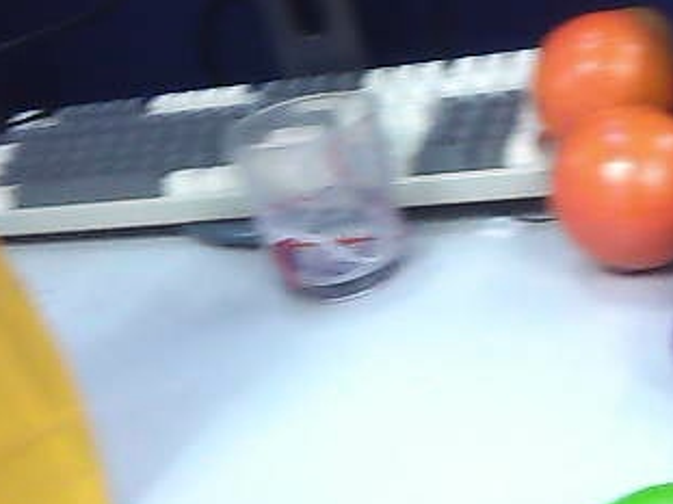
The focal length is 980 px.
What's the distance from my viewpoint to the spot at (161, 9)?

approx. 75.2 cm

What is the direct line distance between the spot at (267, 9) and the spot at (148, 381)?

approx. 30.0 cm

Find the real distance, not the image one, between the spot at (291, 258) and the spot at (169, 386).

approx. 8.6 cm

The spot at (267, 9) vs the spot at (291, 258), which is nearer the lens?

the spot at (291, 258)

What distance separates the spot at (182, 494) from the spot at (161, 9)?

approx. 44.7 cm

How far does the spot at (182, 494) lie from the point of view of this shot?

approx. 40.8 cm

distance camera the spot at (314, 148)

approx. 47.8 cm

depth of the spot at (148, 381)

approx. 49.5 cm

